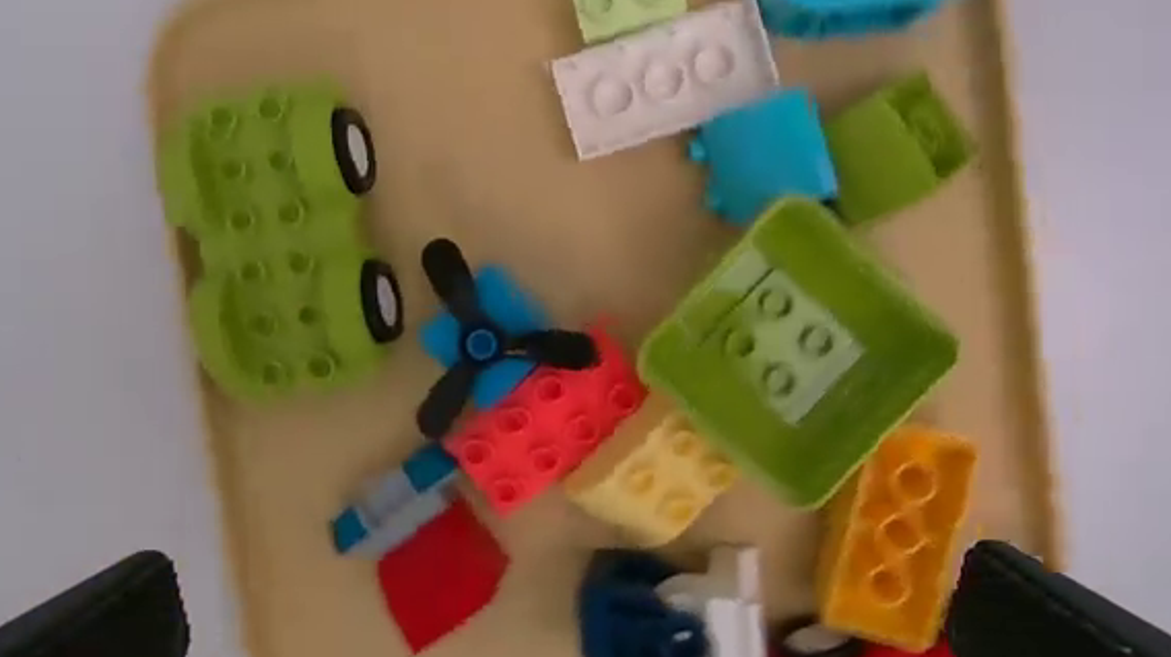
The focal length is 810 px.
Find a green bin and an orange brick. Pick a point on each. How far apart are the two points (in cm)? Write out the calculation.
Green bin: pixel (728, 419), depth ~ 23.1 cm
Orange brick: pixel (897, 534), depth ~ 24.4 cm
Difference across the image ~ 6.6 cm
Depth difference = 24.4 - 23.1 = 1.3 cm
Distance = sqrt(difference across the image**2 + depth difference**2) = sqrt(6.6**2 + 1.3**2) = 6.7 cm
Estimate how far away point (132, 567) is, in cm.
8.6
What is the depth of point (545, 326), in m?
0.26
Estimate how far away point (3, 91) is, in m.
0.29
